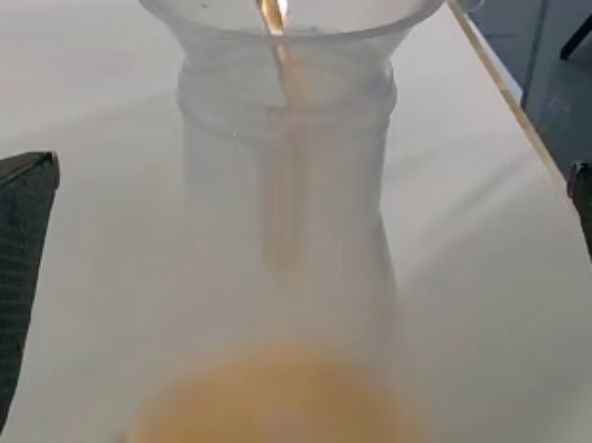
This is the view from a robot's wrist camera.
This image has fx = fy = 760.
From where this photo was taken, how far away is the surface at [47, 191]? 9.7 cm
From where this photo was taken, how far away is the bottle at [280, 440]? 21.4 cm
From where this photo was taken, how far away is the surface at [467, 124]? 37.4 cm
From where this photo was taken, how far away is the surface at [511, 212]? 31.2 cm
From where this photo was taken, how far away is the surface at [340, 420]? 21.9 cm
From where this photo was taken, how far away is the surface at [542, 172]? 33.9 cm
